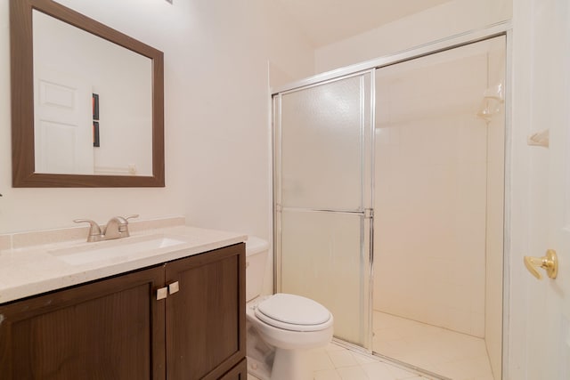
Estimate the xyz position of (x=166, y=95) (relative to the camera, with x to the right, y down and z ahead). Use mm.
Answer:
(-636, -505, 1318)

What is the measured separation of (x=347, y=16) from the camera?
2.19 metres

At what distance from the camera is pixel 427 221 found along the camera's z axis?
214 cm

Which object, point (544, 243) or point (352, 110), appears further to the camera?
point (352, 110)

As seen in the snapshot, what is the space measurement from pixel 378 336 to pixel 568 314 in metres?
1.66

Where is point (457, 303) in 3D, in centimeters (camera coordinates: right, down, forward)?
(141, 92, 201)

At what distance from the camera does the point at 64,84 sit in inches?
39.3

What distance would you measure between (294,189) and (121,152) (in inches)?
48.2

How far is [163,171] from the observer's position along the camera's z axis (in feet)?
4.24

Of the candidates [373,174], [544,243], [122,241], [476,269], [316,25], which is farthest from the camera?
[316,25]

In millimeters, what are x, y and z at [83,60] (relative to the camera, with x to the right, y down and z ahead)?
(-860, -550, 1051)

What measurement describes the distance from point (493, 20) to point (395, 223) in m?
1.70

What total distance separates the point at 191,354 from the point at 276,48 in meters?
2.21

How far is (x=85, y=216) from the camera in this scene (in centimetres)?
104

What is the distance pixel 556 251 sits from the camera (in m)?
0.61

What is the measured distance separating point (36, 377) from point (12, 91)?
0.92 meters

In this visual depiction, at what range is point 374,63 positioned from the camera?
1614mm

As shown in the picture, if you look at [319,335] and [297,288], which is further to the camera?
[297,288]

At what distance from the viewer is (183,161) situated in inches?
55.1

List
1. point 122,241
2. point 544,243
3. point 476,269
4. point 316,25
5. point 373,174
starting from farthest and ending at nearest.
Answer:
point 316,25
point 476,269
point 373,174
point 122,241
point 544,243

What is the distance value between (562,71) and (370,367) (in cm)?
173

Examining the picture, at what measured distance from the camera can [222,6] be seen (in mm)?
1636
